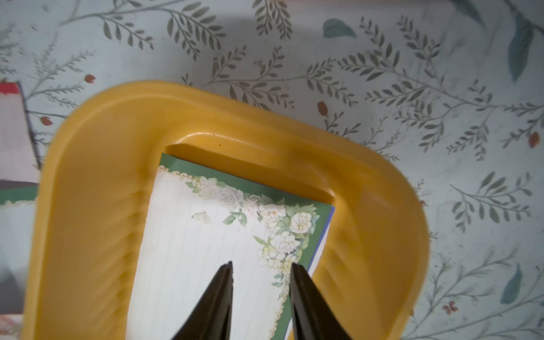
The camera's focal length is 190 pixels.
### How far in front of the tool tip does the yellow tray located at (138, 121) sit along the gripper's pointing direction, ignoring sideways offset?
That'd be 30 mm.

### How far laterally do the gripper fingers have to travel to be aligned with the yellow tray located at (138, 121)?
Approximately 62 mm to the left.

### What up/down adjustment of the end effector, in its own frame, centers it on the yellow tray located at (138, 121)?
You'd move 65 mm up.

